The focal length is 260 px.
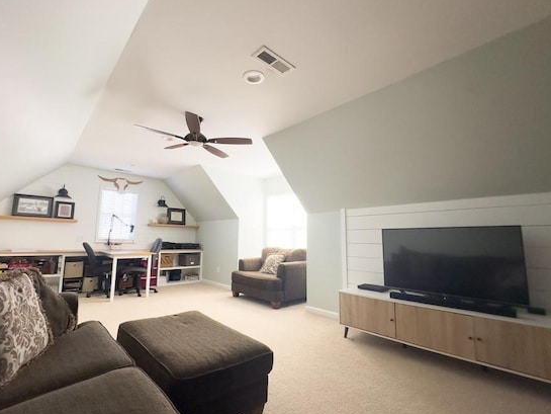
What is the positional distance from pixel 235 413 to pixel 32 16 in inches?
88.9

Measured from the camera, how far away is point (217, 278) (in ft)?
19.0

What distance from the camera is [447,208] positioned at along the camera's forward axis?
9.34 feet

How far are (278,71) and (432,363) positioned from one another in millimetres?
2874

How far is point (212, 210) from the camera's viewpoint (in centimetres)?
578

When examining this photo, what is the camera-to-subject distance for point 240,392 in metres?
1.41

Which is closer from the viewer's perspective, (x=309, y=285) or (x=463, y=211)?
(x=463, y=211)

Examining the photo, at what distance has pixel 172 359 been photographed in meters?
1.31

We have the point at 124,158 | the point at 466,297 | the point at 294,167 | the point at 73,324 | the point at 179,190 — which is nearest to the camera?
the point at 73,324

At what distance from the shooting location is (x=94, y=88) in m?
2.24

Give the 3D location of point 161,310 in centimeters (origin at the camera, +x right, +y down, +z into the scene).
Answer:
(-174, 155, 378)

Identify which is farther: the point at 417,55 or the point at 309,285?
the point at 309,285

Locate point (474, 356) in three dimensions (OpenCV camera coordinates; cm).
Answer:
(161, 122, 220)

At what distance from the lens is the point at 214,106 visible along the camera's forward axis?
105 inches

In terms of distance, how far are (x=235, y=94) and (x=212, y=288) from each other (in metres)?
4.28

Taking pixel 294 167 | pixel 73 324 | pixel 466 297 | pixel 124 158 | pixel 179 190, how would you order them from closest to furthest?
pixel 73 324 → pixel 466 297 → pixel 294 167 → pixel 124 158 → pixel 179 190

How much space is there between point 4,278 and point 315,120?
112 inches

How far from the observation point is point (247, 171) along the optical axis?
528cm

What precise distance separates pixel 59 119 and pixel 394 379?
3.87 m

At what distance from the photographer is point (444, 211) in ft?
9.40

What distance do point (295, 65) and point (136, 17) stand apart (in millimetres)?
1128

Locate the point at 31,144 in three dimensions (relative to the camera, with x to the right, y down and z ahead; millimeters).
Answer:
(-2628, -675, 2605)

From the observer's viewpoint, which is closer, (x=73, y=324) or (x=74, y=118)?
(x=73, y=324)
